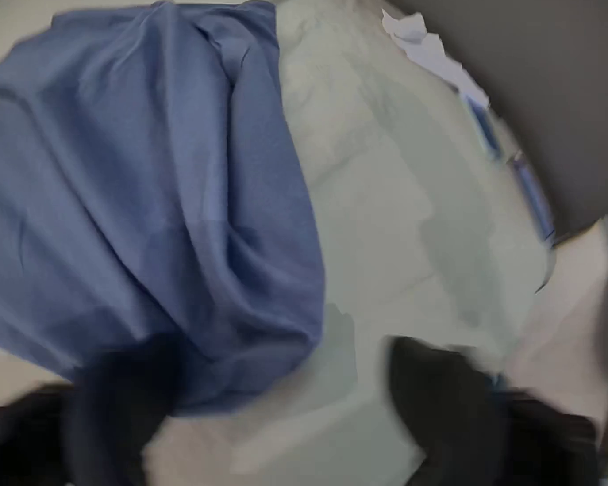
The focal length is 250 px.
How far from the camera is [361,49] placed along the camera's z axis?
26.2cm

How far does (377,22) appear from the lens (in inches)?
13.61

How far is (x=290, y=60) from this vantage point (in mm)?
200

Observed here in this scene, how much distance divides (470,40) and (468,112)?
256 mm

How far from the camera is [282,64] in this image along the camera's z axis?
0.194 m

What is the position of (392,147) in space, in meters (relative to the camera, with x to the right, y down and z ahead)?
(0.081, -0.085, 0.209)

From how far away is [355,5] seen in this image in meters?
0.353

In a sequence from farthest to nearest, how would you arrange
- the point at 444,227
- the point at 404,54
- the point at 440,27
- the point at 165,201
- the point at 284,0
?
the point at 440,27, the point at 404,54, the point at 284,0, the point at 444,227, the point at 165,201

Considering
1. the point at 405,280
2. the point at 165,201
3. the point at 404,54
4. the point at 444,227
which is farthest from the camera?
the point at 404,54

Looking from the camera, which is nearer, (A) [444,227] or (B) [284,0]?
(A) [444,227]

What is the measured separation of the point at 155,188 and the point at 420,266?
0.613 ft

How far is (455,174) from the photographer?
243mm

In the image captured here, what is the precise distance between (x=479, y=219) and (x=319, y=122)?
0.207 meters

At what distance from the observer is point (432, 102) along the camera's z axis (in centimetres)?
28.2

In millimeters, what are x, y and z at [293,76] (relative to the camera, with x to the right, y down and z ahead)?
(-7, -149, 193)

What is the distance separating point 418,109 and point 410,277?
21.0 cm

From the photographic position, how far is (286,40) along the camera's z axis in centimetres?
21.2

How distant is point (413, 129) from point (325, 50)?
0.134 metres

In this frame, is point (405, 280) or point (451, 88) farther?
point (451, 88)

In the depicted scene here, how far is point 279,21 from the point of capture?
0.224 metres

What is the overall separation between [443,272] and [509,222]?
18.5 cm

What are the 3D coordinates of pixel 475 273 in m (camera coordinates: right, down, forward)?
(0.169, 0.033, 0.212)

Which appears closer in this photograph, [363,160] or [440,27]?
[363,160]
